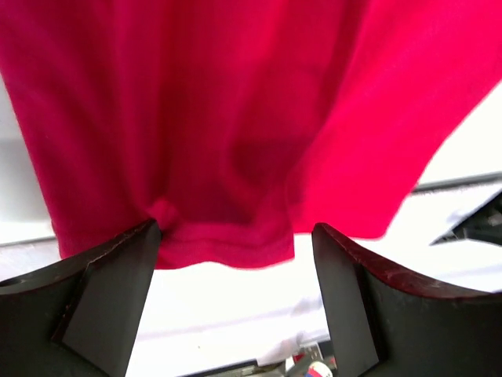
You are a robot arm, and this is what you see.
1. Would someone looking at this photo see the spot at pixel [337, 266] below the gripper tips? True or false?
True.
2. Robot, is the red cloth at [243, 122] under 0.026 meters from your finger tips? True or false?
False.
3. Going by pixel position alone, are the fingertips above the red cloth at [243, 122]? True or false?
False.
